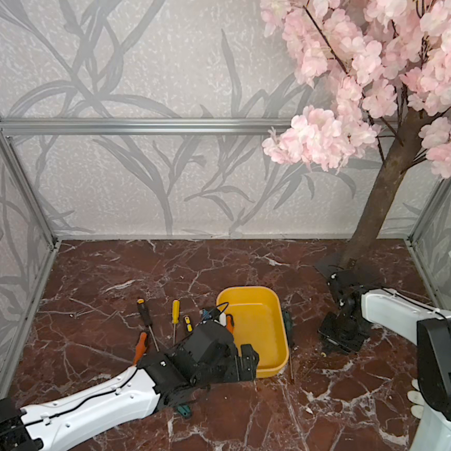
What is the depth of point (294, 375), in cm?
93.1
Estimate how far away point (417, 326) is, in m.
0.547
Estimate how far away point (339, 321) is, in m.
0.842
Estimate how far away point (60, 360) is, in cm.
96.0
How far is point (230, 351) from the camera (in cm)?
72.4
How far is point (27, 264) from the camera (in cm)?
114.9
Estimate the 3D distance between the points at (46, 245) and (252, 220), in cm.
67.4
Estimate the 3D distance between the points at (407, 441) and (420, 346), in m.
0.412
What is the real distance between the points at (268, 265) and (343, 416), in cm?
47.4
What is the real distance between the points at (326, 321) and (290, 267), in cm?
28.2
